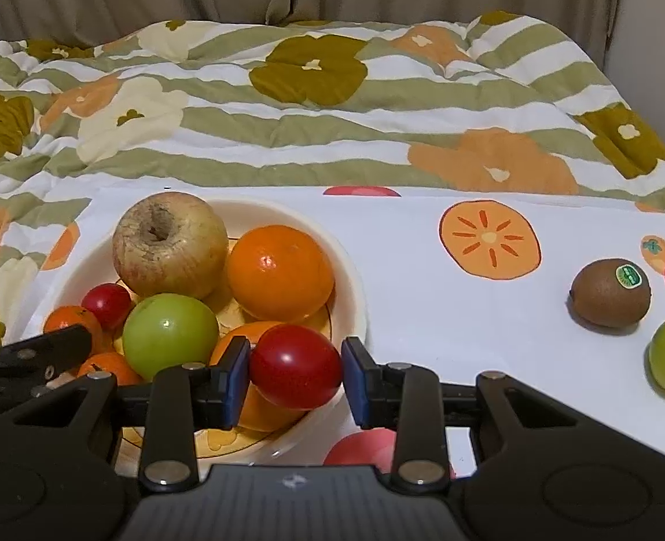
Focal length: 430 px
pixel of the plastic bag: Not in view.
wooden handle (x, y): Can't see any wooden handle.
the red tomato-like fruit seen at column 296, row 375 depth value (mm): 129
